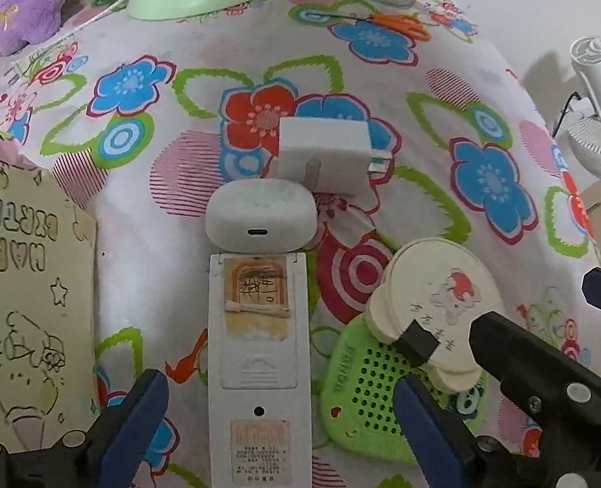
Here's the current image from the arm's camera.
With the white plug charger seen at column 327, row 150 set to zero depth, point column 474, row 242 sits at 0.03 m.
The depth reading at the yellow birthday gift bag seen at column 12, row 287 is 0.08 m.
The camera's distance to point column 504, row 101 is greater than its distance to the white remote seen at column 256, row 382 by 0.12 m.
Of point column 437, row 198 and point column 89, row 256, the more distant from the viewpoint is point column 437, row 198.
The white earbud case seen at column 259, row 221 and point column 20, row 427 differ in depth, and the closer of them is point column 20, row 427.
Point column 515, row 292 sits 0.17 m from the camera.
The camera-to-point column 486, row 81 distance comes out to 0.26 m.
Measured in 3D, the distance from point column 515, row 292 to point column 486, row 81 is 0.22 m.
